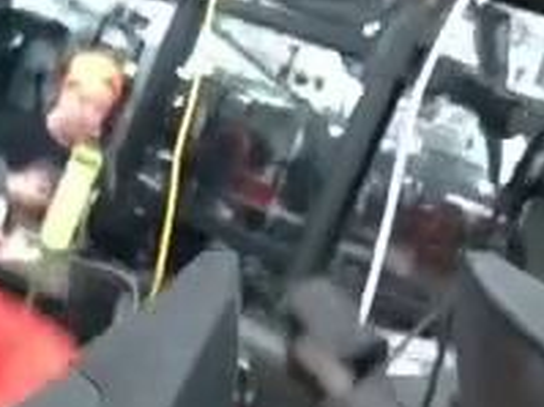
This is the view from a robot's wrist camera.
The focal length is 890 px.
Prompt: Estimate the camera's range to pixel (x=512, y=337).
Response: 0.09 meters

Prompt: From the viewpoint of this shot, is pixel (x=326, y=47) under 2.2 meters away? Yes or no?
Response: no

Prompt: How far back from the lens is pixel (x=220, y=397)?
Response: 0.08 meters

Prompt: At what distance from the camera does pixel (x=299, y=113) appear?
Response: 3.38 meters

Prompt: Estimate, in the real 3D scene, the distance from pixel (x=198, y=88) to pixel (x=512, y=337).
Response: 3.39 meters

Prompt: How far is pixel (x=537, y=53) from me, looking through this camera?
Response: 3.35 meters

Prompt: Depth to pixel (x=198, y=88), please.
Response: 3.43 meters

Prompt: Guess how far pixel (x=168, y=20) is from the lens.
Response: 3.42 meters

